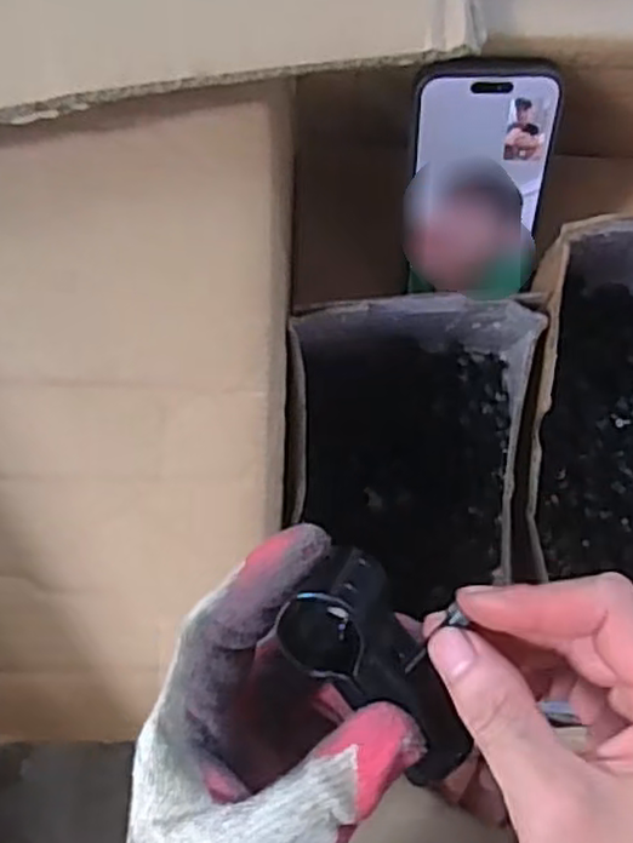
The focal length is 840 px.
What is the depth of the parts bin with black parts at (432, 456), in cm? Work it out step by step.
Edge pixels: (416, 295), (416, 617)
Physical size across the view ≈ 17.0 cm
Apparent size = 617 - 295 = 322 px
Depth = focal length * physical size / apparent size = 840 * 17.0 / 322 = 44.3 cm
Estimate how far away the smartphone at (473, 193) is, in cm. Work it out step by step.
Edge pixels: (492, 58), (466, 295)
Physical size across the view ≈ 12.2 cm
Apparent size = sqrt((492 - 466)^2 + (295 - 58)^2) = 238 px
Depth = focal length * physical size / apparent size = 840 * 12.2 / 238 = 43.1 cm
